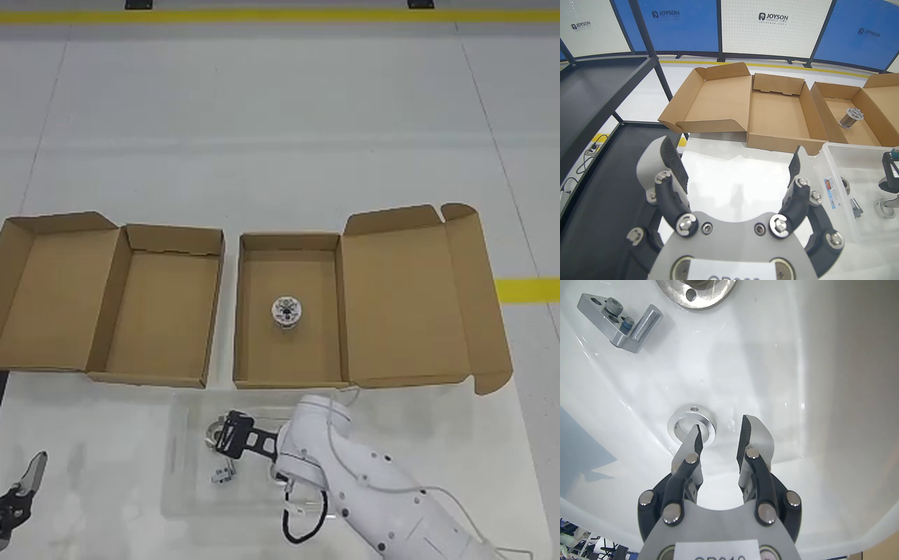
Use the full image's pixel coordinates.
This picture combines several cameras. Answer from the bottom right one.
Input: Judging from the image, how far is the bracket block at x=623, y=324 from the flange at x=694, y=292, in cm?
Output: 5.6 cm
Input: From the camera's viewpoint, is the point at x=650, y=382 closer in than the bracket block at x=623, y=324? Write 1 for yes and 0 for no.
Output: 0
Input: What margin of depth does the point at x=593, y=444 have over the point at x=642, y=330, in cm?
Output: 8.2 cm
Input: What's the distance to the point at x=717, y=553 from the camera position, in cm?
Output: 4.5 cm
Input: Is the point at x=774, y=371 or is the point at x=648, y=502 the farther one from the camera?
Output: the point at x=774, y=371
Input: Give me the depth of the flange at x=694, y=292. Answer in cm.
Output: 8.6 cm
Input: Camera-to-point at x=656, y=335 range, in cm?
Output: 10.3 cm
